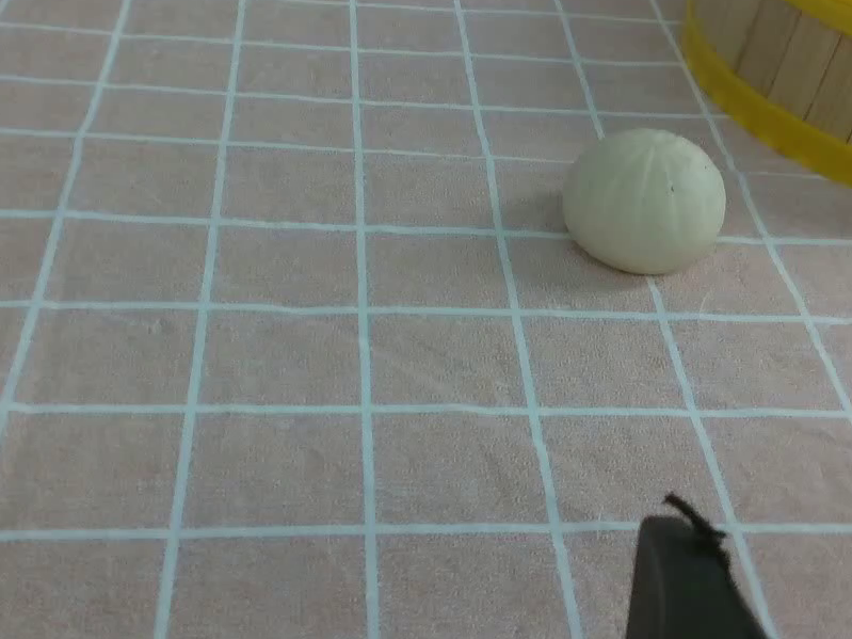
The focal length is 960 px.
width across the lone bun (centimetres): 5.1
